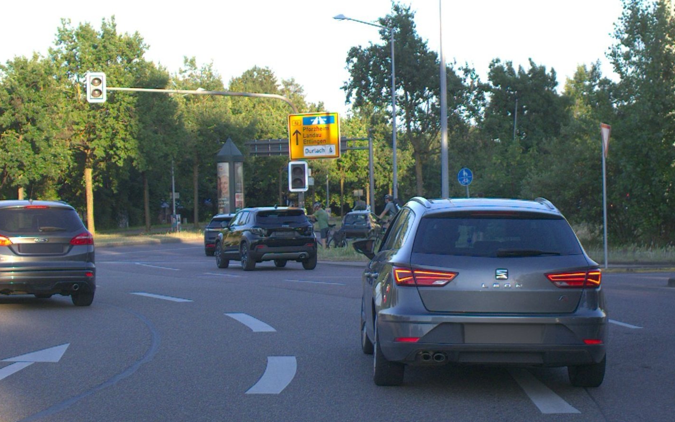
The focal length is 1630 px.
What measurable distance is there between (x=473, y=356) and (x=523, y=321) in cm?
41

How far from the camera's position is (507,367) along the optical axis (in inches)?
437

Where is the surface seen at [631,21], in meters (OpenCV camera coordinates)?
(8.54, -5.46, 47.58)

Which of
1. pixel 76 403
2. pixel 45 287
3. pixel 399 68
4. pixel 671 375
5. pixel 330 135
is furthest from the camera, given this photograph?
pixel 399 68

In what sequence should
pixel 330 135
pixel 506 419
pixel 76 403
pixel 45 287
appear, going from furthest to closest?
pixel 330 135 > pixel 45 287 > pixel 76 403 > pixel 506 419

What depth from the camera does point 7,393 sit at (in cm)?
1189

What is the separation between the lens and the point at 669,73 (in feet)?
150

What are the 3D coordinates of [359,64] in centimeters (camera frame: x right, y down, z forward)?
(102, -677, 7585)

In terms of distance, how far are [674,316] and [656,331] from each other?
2309mm

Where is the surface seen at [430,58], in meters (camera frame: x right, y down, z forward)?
(4.34, -7.02, 75.81)

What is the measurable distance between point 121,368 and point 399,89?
63.8m

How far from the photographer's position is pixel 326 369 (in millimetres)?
13731

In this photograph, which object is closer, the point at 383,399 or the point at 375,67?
the point at 383,399

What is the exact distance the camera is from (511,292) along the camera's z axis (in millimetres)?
10900

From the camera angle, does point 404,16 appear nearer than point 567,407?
No

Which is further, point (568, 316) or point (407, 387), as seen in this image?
point (407, 387)

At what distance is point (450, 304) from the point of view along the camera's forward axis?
1113 cm

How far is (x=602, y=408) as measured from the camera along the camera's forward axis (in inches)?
443

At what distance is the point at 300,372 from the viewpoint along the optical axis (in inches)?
531

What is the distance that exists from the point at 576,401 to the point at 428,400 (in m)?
1.05

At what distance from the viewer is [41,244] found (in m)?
21.3

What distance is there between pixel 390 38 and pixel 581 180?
2704 cm

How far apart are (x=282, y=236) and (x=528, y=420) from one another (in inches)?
1085
